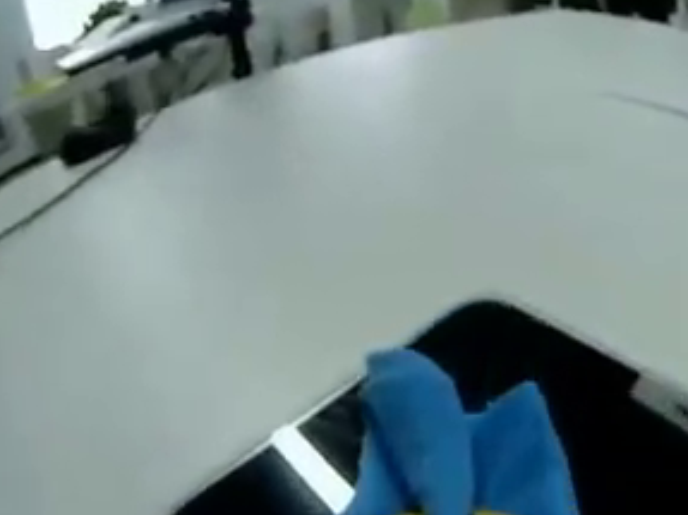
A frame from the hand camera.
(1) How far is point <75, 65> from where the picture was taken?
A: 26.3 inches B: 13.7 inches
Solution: A: 26.3 inches
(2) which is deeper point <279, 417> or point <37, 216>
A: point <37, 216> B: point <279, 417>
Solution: A: point <37, 216>
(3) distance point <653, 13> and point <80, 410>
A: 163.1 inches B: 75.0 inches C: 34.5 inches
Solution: A: 163.1 inches
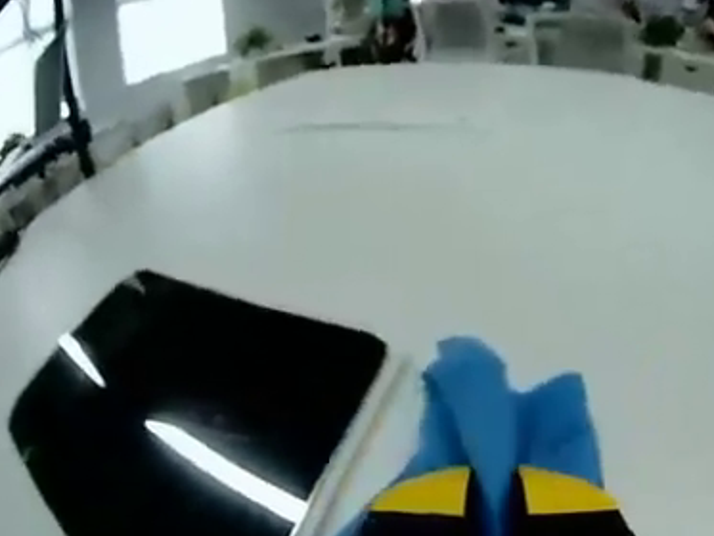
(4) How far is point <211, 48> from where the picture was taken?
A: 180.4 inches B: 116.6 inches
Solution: A: 180.4 inches
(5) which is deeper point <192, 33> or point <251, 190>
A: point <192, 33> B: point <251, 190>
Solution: A: point <192, 33>
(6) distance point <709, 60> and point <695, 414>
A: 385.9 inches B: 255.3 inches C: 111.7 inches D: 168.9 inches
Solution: C: 111.7 inches
